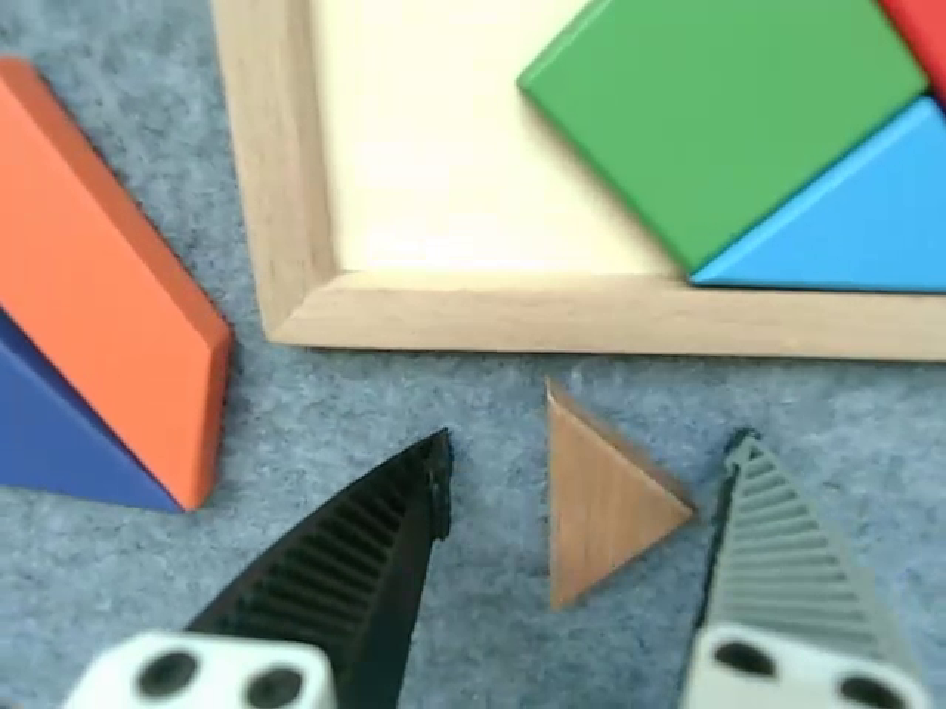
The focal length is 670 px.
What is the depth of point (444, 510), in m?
0.119
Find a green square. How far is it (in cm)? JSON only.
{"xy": [725, 117], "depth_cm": 8.5}
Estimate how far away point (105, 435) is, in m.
0.112
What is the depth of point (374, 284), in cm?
10.0
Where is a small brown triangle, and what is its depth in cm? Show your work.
Location: (600, 502)
Opposite edges: (549, 492), (684, 489)
Size in pixels = √((684 − 549)² + (492 − 489)²) = 135 px
Actual size ≈ 2.3 cm
Distance from the camera = focal length × actual size / size in pixels = 670 × 2.3 / 135 = 11.4 cm
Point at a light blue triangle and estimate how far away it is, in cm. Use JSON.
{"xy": [858, 220], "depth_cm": 9.0}
